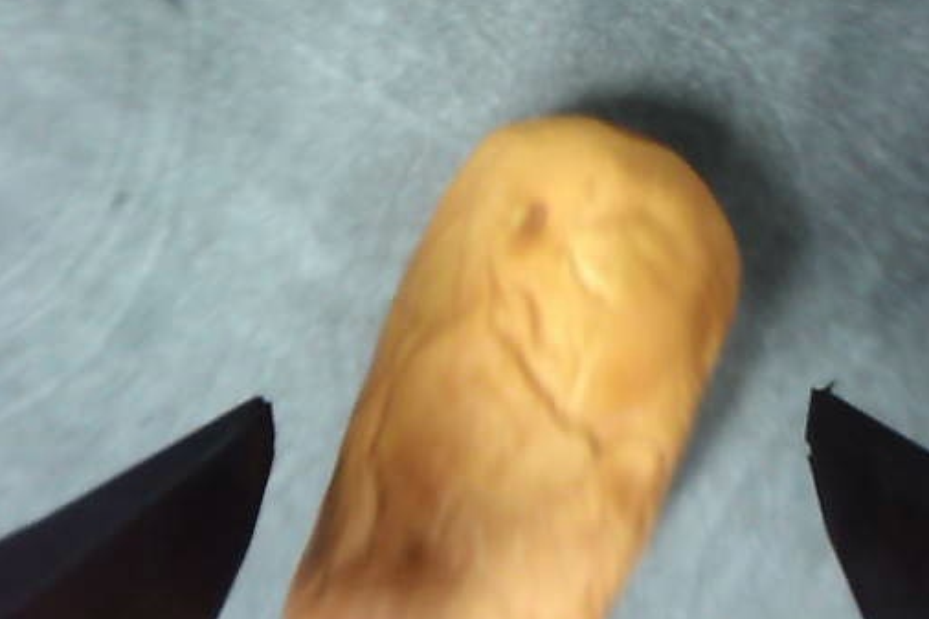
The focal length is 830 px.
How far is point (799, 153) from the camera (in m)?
0.145
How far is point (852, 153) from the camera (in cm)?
14.4
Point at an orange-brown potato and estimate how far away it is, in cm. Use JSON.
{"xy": [564, 307], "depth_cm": 10.7}
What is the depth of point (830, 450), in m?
0.112
